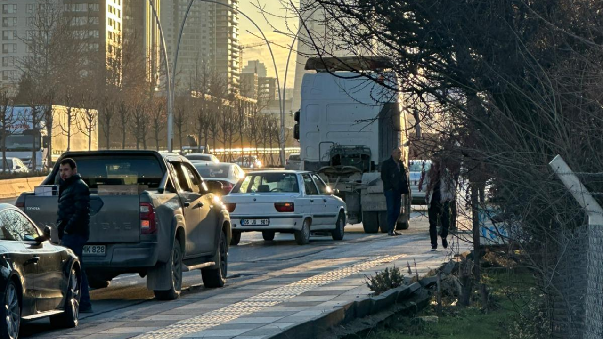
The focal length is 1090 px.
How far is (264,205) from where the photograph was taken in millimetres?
22250

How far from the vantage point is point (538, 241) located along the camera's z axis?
8.39m

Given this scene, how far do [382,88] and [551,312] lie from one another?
3137 mm

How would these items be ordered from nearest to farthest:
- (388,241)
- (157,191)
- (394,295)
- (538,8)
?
1. (538,8)
2. (394,295)
3. (157,191)
4. (388,241)

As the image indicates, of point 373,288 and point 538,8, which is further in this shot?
point 373,288

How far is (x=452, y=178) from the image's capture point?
11109 millimetres

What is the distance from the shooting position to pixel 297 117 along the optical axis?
2889 centimetres

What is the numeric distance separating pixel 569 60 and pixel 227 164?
24584 mm

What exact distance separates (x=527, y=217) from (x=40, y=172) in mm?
46244

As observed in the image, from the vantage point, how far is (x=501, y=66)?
28.2 feet

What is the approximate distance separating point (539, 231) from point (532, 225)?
0.07 metres

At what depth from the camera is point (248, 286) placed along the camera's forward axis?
14.6m

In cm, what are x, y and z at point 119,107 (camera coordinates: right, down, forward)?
(-1231, -423, 7406)

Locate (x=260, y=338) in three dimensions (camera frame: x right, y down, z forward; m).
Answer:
(-0.32, 1.31, 8.47)

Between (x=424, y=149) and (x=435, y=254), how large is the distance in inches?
352

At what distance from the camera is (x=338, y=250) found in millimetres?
21016

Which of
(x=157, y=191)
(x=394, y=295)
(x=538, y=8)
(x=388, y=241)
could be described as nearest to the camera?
(x=538, y=8)

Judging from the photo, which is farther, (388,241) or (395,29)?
(388,241)

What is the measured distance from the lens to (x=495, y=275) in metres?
14.3

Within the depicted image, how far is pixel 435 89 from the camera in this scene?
9531 millimetres

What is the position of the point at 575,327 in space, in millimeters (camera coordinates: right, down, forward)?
(1775, 1024, 7078)

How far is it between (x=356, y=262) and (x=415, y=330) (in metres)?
7.49
